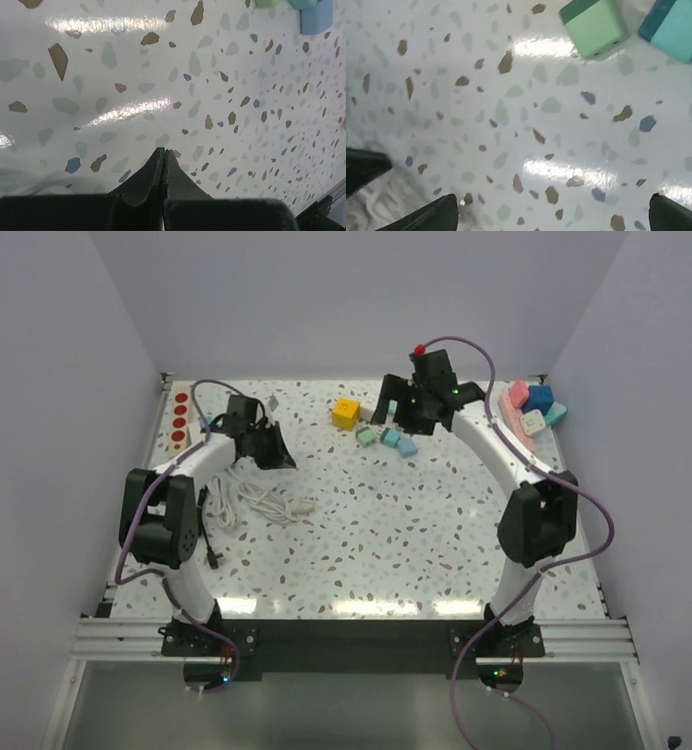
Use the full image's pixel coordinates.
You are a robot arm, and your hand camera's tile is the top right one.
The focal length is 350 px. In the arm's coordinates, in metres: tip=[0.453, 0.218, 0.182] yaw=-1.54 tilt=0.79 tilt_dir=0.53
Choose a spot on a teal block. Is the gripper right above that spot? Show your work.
Teal block: at (679, 22)
Where the gripper would land: (641, 145)
Offset right in the image ≈ 0.029 m
Offset up in the image ≈ 0.094 m
Image right, in the arm's axes = (cos(yaw), sin(yaw)) = (cos(-1.54), sin(-1.54)) = (0.031, -1.000)
Image up, in the arm's axes = (-sin(yaw), cos(yaw)) = (1.000, 0.031)
Move = offset right × image right + offset up × image up = 0.029 × (0.031, -1.000) + 0.094 × (1.000, 0.031) = (0.095, -0.026) m
New position = tip + move = (0.453, 0.218) + (0.095, -0.026) = (0.548, 0.192) m
Length of the move = √(0.095² + (-0.026)²) = 0.098 m
Lined up (within 0.02 m)? 0.098 ≥ 0.02, so no
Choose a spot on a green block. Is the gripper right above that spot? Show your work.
Green block: at (595, 22)
Where the gripper would land: (641, 145)
Offset right in the image ≈ -0.034 m
Offset up in the image ≈ 0.099 m
Image right, in the arm's axes = (cos(yaw), sin(yaw)) = (cos(-1.54), sin(-1.54)) = (0.031, -1.000)
Image up, in the arm's axes = (-sin(yaw), cos(yaw)) = (1.000, 0.031)
Move = offset right × image right + offset up × image up = -0.034 × (0.031, -1.000) + 0.099 × (1.000, 0.031) = (0.098, 0.037) m
New position = tip + move = (0.453, 0.218) + (0.098, 0.037) = (0.551, 0.255) m
Length of the move = √(0.098² + 0.037²) = 0.105 m
Lined up (within 0.02 m)? 0.105 ≥ 0.02, so no
